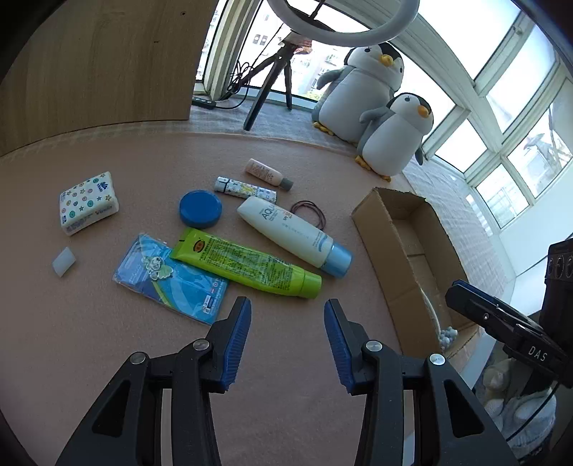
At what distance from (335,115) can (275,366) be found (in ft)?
1.667

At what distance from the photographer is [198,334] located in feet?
0.581

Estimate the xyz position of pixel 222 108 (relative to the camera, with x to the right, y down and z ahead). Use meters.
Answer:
(-0.136, -0.285, 0.384)

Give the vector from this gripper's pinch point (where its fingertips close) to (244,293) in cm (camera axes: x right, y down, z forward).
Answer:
(-4.4, 1.4, 8.5)

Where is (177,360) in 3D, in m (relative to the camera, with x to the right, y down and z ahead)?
(-0.040, 0.042, 0.065)

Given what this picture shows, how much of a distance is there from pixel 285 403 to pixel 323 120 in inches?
21.65

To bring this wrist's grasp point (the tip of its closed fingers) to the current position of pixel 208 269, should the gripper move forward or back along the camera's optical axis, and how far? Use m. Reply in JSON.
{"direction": "forward", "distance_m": 0.074}

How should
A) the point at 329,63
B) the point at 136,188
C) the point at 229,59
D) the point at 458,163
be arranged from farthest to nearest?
the point at 458,163
the point at 329,63
the point at 229,59
the point at 136,188

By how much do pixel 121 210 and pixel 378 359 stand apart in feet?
0.909

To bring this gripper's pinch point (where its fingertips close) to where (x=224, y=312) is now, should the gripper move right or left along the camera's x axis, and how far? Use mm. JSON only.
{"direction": "left", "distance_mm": 60}

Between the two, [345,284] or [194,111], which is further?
[194,111]

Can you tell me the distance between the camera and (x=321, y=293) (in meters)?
0.248

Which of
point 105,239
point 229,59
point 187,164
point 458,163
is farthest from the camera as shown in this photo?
point 458,163

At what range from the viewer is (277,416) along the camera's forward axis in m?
0.159

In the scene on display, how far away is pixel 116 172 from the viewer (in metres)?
0.223

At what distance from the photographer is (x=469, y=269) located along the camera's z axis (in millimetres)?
463

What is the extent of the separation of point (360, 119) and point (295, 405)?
49.4cm

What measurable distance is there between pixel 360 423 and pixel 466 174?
65.58 inches

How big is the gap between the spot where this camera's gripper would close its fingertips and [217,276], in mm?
105

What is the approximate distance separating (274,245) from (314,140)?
0.301 m

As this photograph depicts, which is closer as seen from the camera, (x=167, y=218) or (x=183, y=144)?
(x=167, y=218)

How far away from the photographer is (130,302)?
0.538 ft

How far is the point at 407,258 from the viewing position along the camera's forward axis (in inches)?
9.51

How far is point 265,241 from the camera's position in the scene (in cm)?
25.8

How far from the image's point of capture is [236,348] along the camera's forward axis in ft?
0.273

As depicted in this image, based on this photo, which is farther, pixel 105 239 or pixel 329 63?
pixel 329 63

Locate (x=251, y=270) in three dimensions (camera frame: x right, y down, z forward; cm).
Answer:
(-3.6, 2.6, 21.7)
